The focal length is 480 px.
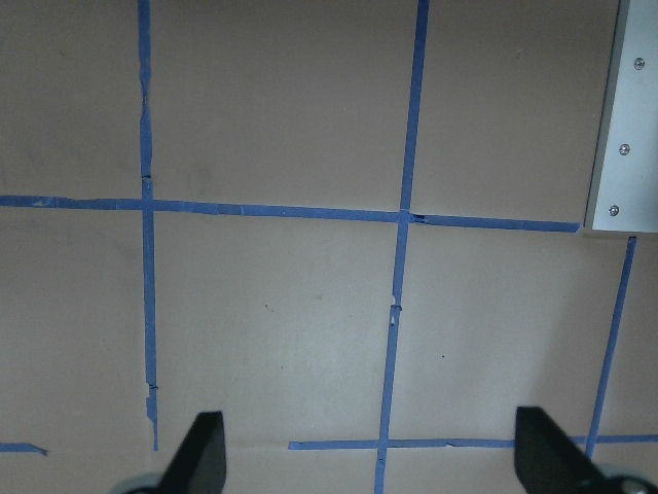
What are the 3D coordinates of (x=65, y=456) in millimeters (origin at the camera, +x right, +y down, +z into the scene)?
(-268, 211, 470)

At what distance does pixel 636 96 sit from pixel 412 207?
239 mm

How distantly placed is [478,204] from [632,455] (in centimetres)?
36.8

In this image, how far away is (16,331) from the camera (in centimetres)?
43.9

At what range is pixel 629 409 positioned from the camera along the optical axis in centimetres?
54.2

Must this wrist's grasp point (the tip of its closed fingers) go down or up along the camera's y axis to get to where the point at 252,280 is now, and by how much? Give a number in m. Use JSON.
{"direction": "up", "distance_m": 0.025}

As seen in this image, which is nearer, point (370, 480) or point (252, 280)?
point (252, 280)

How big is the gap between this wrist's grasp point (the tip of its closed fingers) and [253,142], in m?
0.321

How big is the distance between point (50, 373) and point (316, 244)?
0.921 feet

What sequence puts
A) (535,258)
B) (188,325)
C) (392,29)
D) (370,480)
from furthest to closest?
(370,480)
(535,258)
(188,325)
(392,29)

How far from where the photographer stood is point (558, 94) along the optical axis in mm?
455

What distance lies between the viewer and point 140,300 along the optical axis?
447mm

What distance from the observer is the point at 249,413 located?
485 mm

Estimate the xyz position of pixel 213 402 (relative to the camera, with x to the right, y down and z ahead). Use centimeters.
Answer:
(-12.2, 16.0, 47.8)

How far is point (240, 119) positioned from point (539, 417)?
1.180 feet

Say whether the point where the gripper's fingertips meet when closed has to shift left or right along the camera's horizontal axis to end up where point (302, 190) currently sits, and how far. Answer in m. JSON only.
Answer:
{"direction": "left", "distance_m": 0.041}

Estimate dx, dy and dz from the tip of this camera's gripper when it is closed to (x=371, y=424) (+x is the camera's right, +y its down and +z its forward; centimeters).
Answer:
(2.9, 13.2, 34.6)

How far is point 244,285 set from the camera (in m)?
0.456

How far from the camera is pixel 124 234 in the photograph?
0.432m

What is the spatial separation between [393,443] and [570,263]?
0.267 meters

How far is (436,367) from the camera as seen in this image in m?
0.501

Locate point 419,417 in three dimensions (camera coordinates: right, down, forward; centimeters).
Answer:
(9.2, 18.6, 51.1)

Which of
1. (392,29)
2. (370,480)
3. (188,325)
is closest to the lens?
(392,29)

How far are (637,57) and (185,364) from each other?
0.524 m

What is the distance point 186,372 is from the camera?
46.7cm

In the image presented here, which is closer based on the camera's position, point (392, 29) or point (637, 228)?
point (392, 29)
